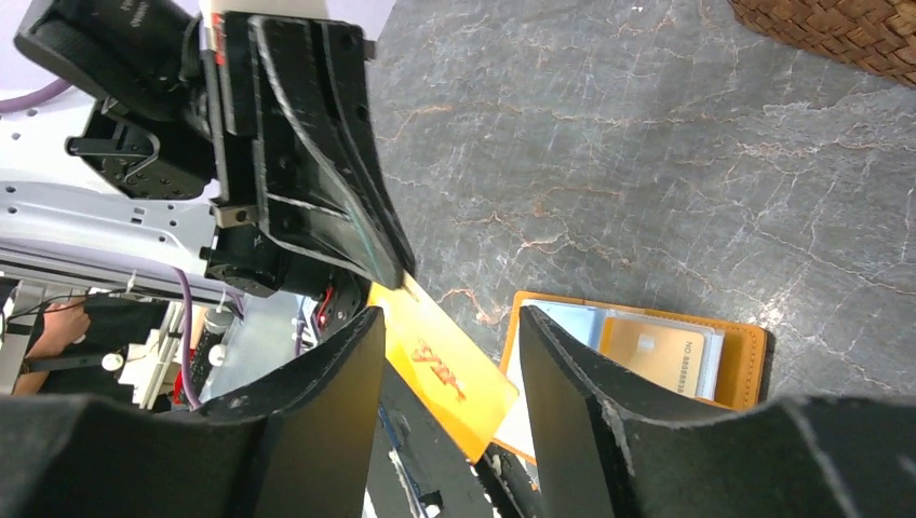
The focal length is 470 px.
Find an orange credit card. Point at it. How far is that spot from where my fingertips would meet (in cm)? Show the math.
Where the fingertips would meet: pixel (452, 314), depth ≈ 14.9 cm
Orange credit card: pixel (459, 383), depth ≈ 18.6 cm
Ahead = object depth − fingertip depth = 18.6 − 14.9 = 3.7 cm
Right of the fingertips ≈ 0.3 cm
Down from the fingertips ≈ 3.2 cm
Distance = √(ahead² + right² + down²) = √(3.7² + 0.3² + 3.2²) = 4.9 cm
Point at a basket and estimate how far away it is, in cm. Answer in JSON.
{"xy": [857, 31], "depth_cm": 18.1}
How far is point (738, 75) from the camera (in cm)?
25.1
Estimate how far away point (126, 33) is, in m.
0.229
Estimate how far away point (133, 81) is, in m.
0.243
